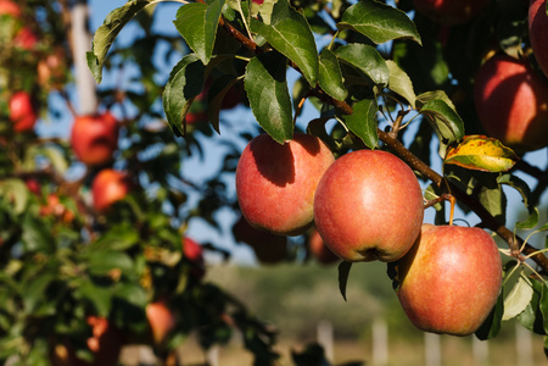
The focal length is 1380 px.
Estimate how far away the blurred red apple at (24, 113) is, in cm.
279.2
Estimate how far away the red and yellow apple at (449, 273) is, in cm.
94.9
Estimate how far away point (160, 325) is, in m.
1.740
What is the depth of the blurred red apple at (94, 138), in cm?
208.4
